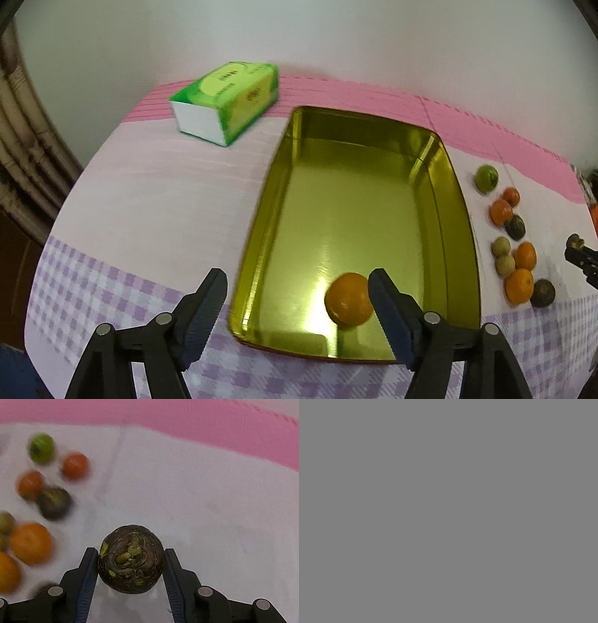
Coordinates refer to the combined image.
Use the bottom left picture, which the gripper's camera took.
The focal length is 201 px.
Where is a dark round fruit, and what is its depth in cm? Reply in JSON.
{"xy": [131, 563], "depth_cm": 10.0}
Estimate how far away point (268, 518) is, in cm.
20.4
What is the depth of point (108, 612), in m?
0.150
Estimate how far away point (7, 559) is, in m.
0.150
